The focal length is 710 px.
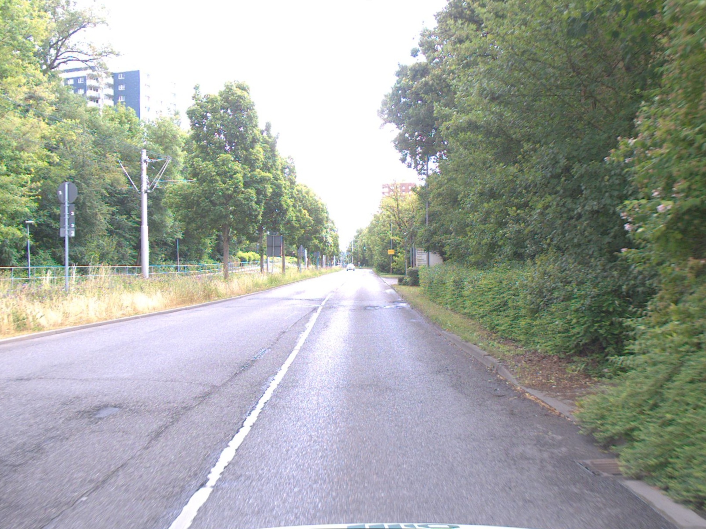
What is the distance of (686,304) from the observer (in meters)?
6.06

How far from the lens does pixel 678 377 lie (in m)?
5.71

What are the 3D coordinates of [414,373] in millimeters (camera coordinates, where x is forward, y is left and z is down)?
(10411, -894, 1522)

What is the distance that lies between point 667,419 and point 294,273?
60456mm

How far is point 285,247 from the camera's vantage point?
209ft

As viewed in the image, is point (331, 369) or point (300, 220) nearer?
point (331, 369)

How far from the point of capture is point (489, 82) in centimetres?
1133

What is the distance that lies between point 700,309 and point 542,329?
16.4 ft

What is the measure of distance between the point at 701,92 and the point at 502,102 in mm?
5179

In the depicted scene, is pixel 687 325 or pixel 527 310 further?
pixel 527 310

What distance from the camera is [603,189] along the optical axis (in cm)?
988

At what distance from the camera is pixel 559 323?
10060mm

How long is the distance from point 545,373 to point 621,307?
128cm

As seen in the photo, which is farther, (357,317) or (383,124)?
(383,124)

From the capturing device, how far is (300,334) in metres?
15.9

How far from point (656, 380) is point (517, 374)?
3.94 metres

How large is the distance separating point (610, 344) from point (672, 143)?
4.12 meters

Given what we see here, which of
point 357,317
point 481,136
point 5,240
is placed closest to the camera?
point 481,136

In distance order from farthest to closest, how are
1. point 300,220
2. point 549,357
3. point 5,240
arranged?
point 300,220 → point 5,240 → point 549,357

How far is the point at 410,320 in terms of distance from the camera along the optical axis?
66.9ft

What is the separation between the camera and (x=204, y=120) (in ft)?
123

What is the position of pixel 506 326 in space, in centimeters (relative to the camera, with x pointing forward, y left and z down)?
(1328, -287, 110)

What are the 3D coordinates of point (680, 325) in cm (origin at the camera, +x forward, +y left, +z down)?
(608, -282, 50)
